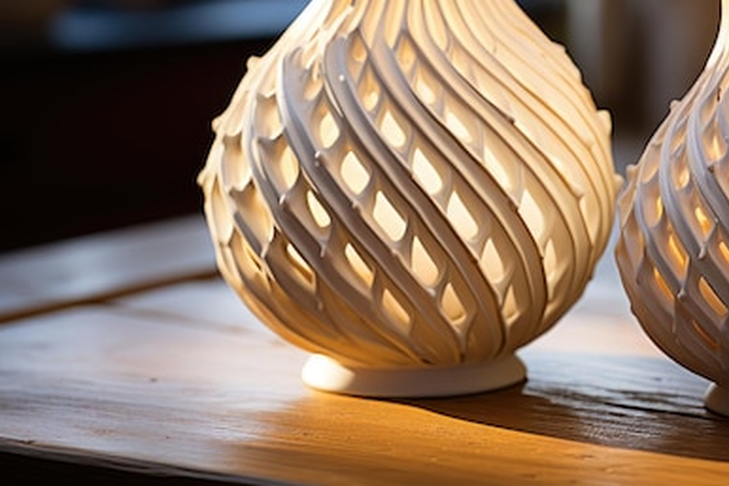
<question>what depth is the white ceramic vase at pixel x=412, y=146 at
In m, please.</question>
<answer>1.26 metres.</answer>
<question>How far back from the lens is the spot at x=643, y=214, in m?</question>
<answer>1.25 metres.</answer>
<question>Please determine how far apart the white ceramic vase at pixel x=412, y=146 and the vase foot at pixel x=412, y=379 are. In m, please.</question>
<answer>0.13 metres.</answer>
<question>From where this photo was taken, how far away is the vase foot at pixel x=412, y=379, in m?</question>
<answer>1.32 metres.</answer>
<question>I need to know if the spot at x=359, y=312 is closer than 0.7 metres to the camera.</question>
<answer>No.</answer>
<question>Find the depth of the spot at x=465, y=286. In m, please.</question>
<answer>1.27 metres.</answer>
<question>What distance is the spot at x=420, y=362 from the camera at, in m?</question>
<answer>1.31 metres.</answer>
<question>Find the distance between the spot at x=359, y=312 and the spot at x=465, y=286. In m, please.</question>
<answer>0.05 metres.</answer>
